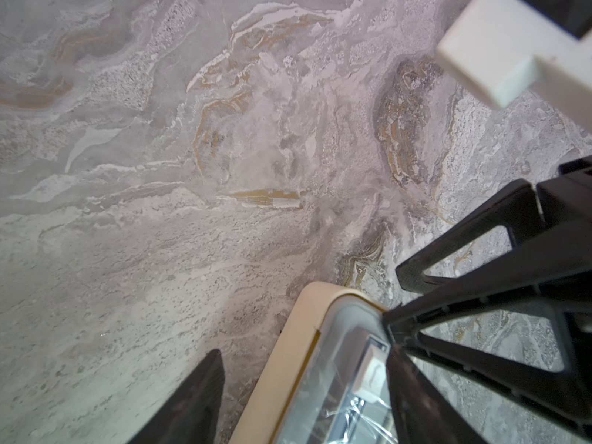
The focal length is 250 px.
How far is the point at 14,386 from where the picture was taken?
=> 13.9 centimetres
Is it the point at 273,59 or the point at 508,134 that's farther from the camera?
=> the point at 508,134
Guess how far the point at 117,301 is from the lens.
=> 15.2 centimetres
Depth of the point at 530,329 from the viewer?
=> 20.7 centimetres
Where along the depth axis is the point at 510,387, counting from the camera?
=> 8.7 centimetres
